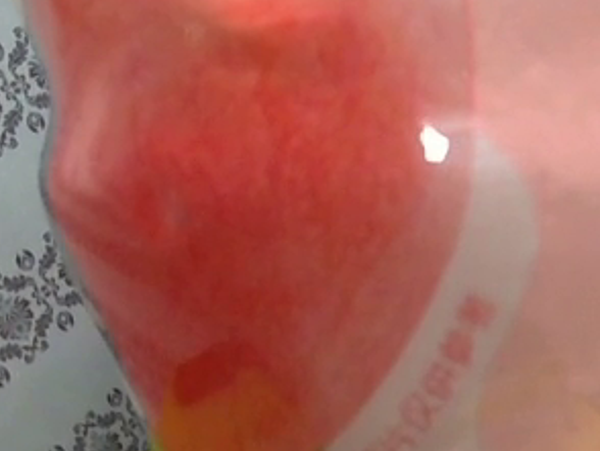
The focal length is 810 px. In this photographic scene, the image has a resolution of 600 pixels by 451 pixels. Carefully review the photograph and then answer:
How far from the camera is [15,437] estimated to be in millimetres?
589

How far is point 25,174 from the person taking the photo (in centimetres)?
59.1

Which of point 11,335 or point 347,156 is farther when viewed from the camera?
point 11,335

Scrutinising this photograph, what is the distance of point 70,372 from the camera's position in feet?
2.03

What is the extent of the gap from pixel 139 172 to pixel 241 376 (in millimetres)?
13

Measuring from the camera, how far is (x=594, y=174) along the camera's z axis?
4.2 centimetres

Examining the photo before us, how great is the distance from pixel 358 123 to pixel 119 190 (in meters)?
0.01

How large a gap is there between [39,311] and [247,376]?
586 mm

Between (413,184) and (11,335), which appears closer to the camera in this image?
(413,184)

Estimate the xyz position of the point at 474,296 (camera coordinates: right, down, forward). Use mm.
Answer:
(9, 4, 42)

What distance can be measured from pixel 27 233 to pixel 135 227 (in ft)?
1.89

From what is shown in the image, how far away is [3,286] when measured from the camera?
0.58 metres

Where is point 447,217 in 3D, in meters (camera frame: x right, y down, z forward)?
(0.008, 0.000, 0.042)

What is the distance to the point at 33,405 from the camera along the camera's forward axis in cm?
59.9

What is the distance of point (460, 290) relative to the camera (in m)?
0.04

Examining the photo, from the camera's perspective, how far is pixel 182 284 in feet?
0.15

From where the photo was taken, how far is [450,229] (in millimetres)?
42

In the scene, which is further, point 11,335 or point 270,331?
point 11,335

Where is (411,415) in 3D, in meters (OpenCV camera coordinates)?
(0.006, 0.010, 0.044)
